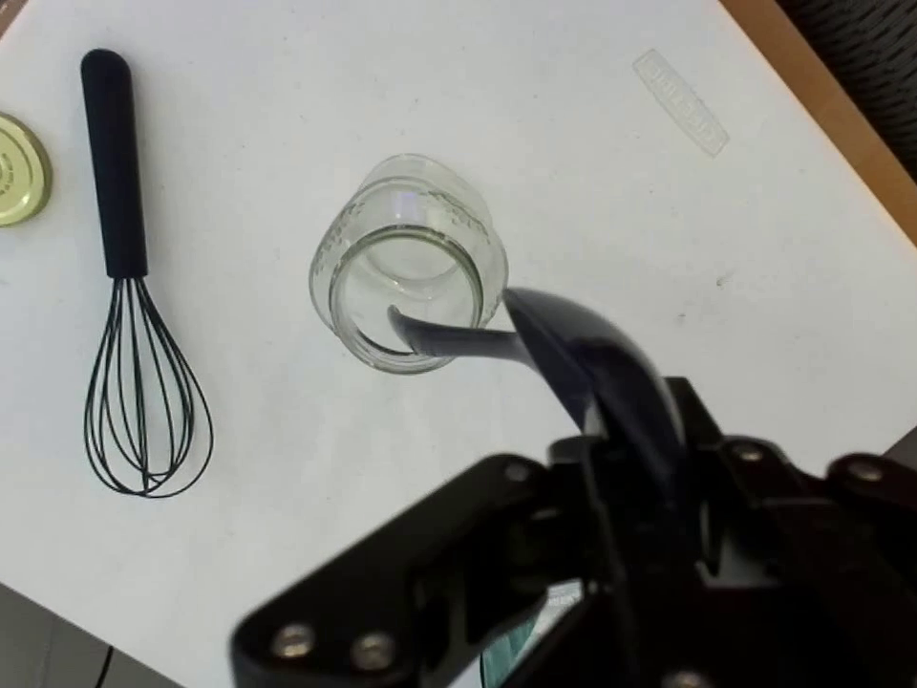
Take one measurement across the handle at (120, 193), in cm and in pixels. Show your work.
Real size ≈ 12.4 cm
Edges: (102, 49), (132, 277)
Size in the image = √((132 − 102)² + (277 − 49)²) = 230 px
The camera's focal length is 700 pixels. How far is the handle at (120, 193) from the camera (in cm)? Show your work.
Distance = focal length × real size ÷ size in the image = 700 × 12.4 ÷ 230 = 37.7 cm
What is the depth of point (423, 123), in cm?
42.1
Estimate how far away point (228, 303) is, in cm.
44.5
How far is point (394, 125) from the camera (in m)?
0.419
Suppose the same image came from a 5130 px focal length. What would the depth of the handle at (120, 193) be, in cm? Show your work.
Distance = focal length × real size ÷ size in the image = 5130 × 12.4 ÷ 230 = 276.6 cm
